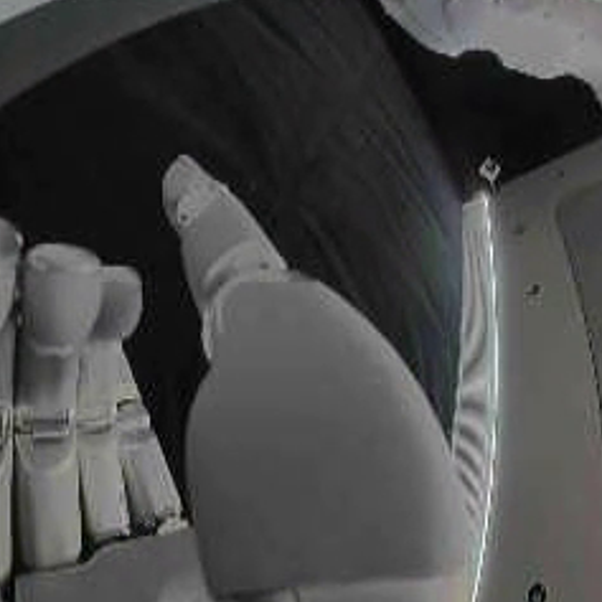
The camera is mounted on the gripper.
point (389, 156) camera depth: 1.70 m.
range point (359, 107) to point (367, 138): 0.16 m.
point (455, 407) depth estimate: 1.56 m.
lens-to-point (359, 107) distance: 1.60 m.
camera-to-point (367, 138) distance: 1.54 m.
